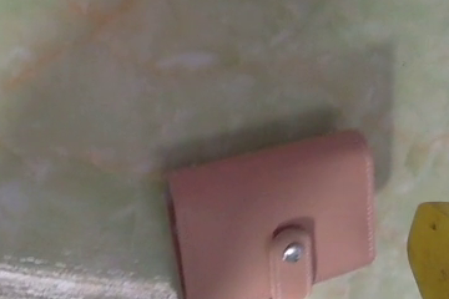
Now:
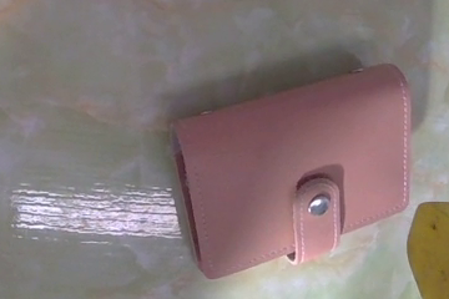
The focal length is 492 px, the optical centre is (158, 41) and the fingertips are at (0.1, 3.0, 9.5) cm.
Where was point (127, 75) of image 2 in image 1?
[128, 130]
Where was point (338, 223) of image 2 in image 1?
[311, 272]
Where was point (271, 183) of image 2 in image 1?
[250, 231]
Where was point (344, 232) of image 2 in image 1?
[317, 281]
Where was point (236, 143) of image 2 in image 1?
[220, 193]
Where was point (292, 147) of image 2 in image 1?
[269, 199]
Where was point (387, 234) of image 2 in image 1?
[358, 289]
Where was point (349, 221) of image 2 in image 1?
[321, 271]
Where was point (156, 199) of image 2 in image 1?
[148, 245]
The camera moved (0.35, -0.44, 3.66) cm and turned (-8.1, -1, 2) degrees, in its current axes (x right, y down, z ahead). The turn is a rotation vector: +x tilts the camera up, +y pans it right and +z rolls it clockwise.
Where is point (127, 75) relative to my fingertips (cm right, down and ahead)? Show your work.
Match in image 1: (128, 130)
Lens distortion: small
Corrected for the turn = (128, 130) rotated by (8.1, 1, -2) degrees = (139, 60)
Disparity in y = 60 - 75 = -15 px
Pixels from centre = 60 - 41 = 19 px
Depth = (focal length * move down - pixels from centre * move ahead) / disparity = (492 * (-0.44) - 19 * 3.66) / (-15) = (-216.48 - 69.54) / (-15) = -286.02 / (-15) = 19.1 cm
Right of the camera = (x - centre x) * depth / focal length = (127 - 158) * 19.1 / 492 = -1.2 cm
Down from the camera = (y - centre y) * depth / focal length = (75 - 41) * 19.1 / 492 = 1.3 cm
Offset = (right, down, depth) - fingertips = (-1.2, 1.3, 19.1) - (0.1, 3.0, 9.5) = (-1.3, -1.7, 9.6) cm
Is that point where the fingertips would close? no
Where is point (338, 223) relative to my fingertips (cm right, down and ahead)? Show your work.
Match in image 1: (311, 272)
Lens distortion: small
Corrected for the turn = (311, 272) rotated by (8.1, 1, -2) degrees = (319, 188)
Disparity in y = 188 - 223 = -35 px
Pixels from centre = 188 - 41 = 147 px
Depth = (focal length * move down - pixels from centre * move ahead) / disparity = (492 * (-0.44) - 147 * 3.66) / (-35) = (-216.48 - 538.02) / (-35) = -754.5 / (-35) = 21.6 cm
Right of the camera = (x - centre x) * depth / focal length = (338 - 158) * 21.6 / 492 = 7.9 cm
Down from the camera = (y - centre y) * depth / focal length = (223 - 41) * 21.6 / 492 = 8.0 cm
Offset = (right, down, depth) - fingertips = (7.9, 8.0, 21.6) - (0.1, 3.0, 9.5) = (7.8, 5.0, 12.1) cm
Is that point where the fingertips would close? no
